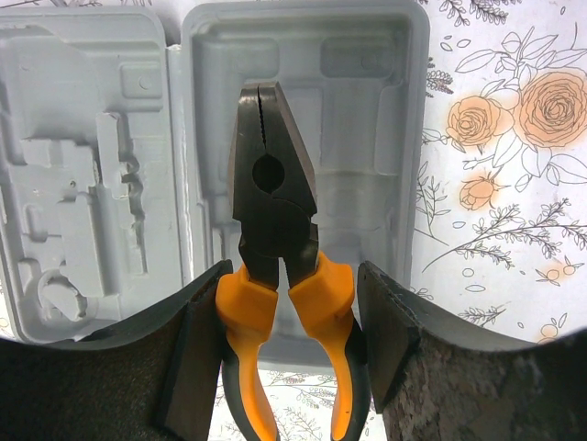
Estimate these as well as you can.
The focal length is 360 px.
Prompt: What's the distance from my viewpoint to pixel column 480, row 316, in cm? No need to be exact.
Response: Roughly 22 cm.

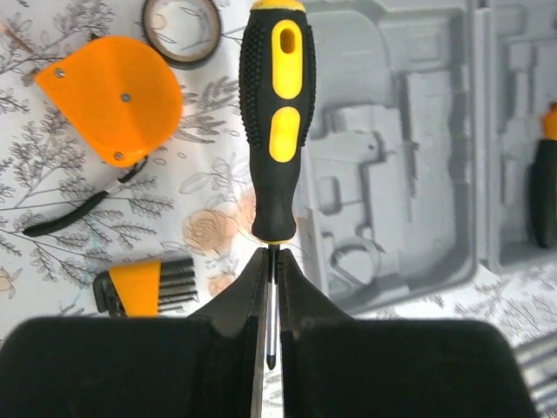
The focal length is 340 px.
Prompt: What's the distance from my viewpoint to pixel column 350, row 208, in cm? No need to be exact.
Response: Roughly 22 cm.

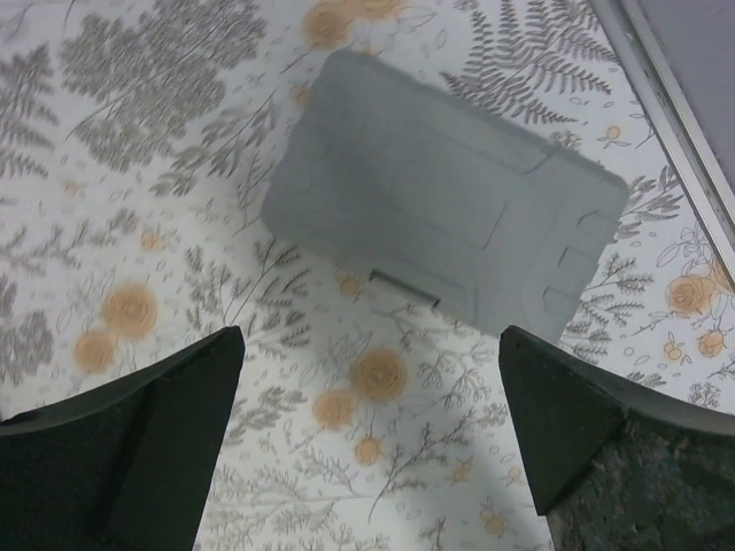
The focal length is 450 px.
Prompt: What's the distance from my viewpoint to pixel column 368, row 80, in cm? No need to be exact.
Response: Roughly 25 cm.

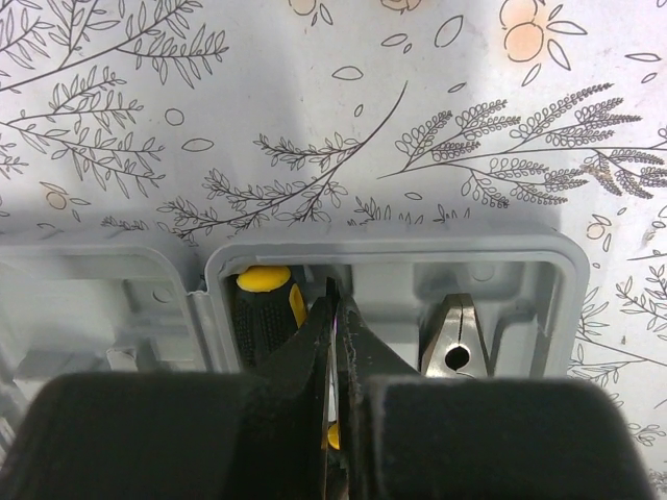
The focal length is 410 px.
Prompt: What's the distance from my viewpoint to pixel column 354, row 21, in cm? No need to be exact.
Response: Roughly 12 cm.

